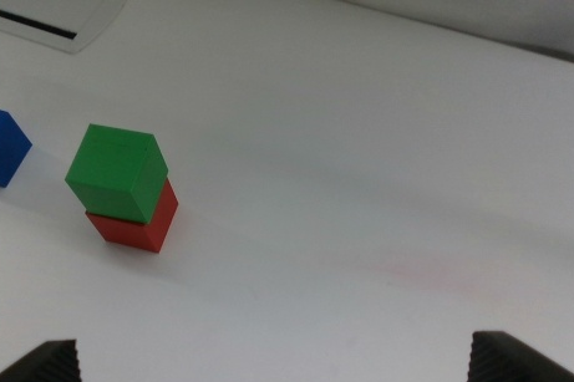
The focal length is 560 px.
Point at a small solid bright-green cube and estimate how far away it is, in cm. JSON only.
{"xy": [117, 173], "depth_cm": 39.6}
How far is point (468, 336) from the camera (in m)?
0.418
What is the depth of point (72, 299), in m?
0.456
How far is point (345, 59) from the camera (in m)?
0.554
